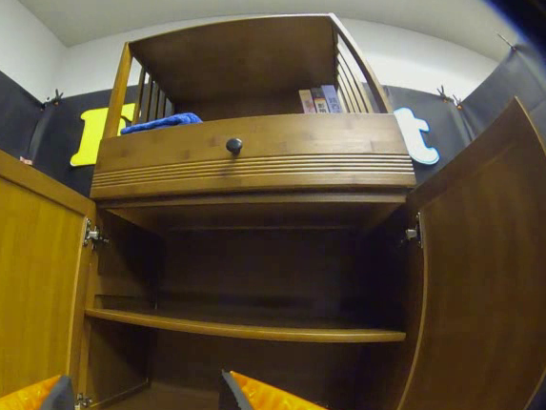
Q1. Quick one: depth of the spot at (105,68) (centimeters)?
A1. around 158.6 centimeters

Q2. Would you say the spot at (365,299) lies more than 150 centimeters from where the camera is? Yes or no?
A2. no

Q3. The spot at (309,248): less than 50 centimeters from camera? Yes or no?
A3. no

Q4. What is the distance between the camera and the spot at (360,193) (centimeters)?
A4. around 44.4 centimeters

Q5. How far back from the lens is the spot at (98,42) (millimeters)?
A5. around 1720 millimeters

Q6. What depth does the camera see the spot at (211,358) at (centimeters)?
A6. around 68.1 centimeters

